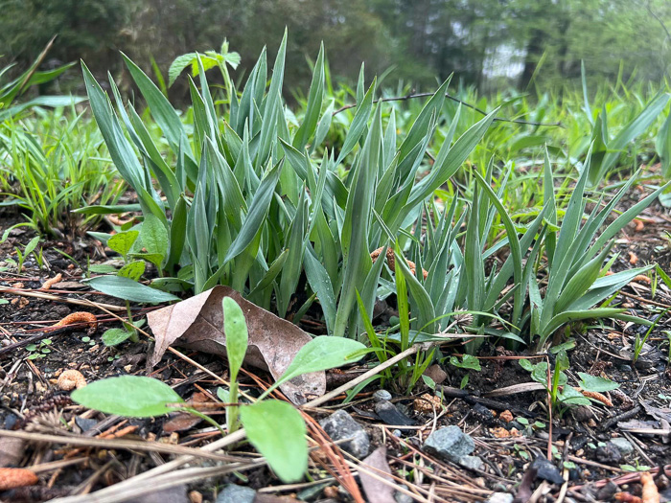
Prompt: How far back from the lens is the pebble at column 347, row 431 in centimeters?
Response: roughly 30 centimetres

Prompt: Where along the depth axis is the point at column 477, row 398, counting from the camera in centimeters?
Response: roughly 34 centimetres

Prompt: Depth estimate for the small gray stone at column 449, row 444, please. Measure in centimeters.
Response: roughly 30 centimetres

Prompt: the depth at the dry brown leaf at column 212, row 338 in centimeters?
Response: roughly 34 centimetres

